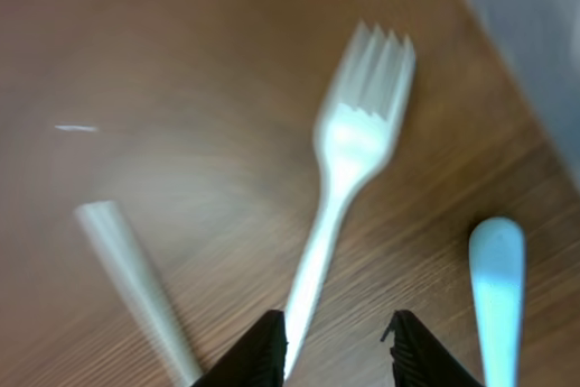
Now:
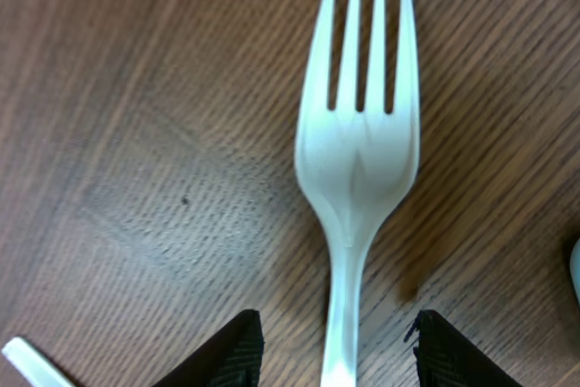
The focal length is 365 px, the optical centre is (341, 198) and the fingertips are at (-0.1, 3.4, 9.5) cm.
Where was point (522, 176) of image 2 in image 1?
[453, 178]
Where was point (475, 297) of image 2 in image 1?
[408, 249]
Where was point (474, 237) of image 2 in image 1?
[415, 209]
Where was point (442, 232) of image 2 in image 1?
[397, 201]
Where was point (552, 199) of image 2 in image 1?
[468, 198]
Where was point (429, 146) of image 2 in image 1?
[402, 147]
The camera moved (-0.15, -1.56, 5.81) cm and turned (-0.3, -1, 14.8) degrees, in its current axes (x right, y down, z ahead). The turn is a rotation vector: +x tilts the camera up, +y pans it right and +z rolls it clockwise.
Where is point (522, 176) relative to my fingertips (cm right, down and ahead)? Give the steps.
In image 1: (453, 178)
Lens distortion: small
Corrected for the turn = (453, 178) rotated by (0.3, 1, -14.8) degrees = (451, 147)
Parallax in x = 451 - 522 = -71 px
Pixels from centre = 451 - 341 = 110 px
Depth = (focal length · move right - pixels from centre · move ahead) / parallax = (365 · (-0.15) - 110 · 5.81) / (-71) = (-54.75 - 639.1) / (-71) = -693.85 / (-71) = 9.8 cm
Right of the camera = (x - centre x) · depth / focal length = (522 - 341) · 9.8 / 365 = 4.9 cm
Down from the camera = (y - centre y) · depth / focal length = (176 - 198) · 9.8 / 365 = -0.6 cm
From the fingertips = (right, down, depth) - fingertips = (4.9, -0.6, 9.8) - (-0.1, 3.4, 9.5) = (5.0, -4.0, 0.3) cm
Is that point where the fingertips would close? no
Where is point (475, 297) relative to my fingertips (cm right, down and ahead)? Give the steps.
In image 1: (408, 249)
Lens distortion: small
Corrected for the turn = (408, 249) rotated by (0.3, 1, -14.8) degrees = (425, 228)
Parallax in y = 228 - 297 = -69 px
Pixels from centre = 228 - 198 = 30 px
Depth = (focal length · move down - pixels from centre · move ahead) / parallax = (365 · (-1.56) - 30 · 5.81) / (-69) = (-569.4 - 174.3) / (-69) = -743.7 / (-69) = 10.8 cm
Right of the camera = (x - centre x) · depth / focal length = (475 - 341) · 10.8 / 365 = 4.0 cm
Down from the camera = (y - centre y) · depth / focal length = (297 - 198) · 10.8 / 365 = 2.9 cm
From the fingertips = (right, down, depth) - fingertips = (4.0, 2.9, 10.8) - (-0.1, 3.4, 9.5) = (4.1, -0.5, 1.3) cm
Is that point where the fingertips would close? maybe
